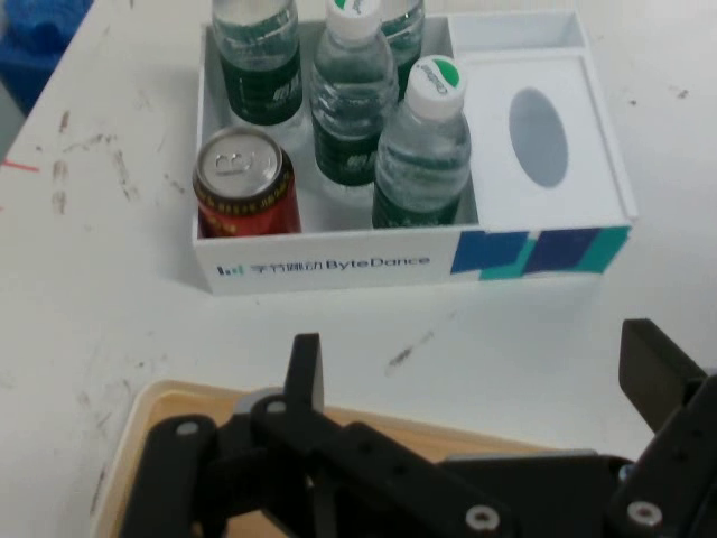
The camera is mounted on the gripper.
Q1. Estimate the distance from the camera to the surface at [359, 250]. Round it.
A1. About 46 cm

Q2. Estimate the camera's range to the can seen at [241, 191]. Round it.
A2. About 41 cm

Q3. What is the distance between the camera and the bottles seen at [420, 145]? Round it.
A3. About 39 cm

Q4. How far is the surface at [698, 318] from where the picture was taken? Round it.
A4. About 51 cm

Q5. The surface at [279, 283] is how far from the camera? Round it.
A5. About 49 cm

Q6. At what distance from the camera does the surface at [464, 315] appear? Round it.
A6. About 50 cm

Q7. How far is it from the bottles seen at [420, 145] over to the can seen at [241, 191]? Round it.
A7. About 11 cm

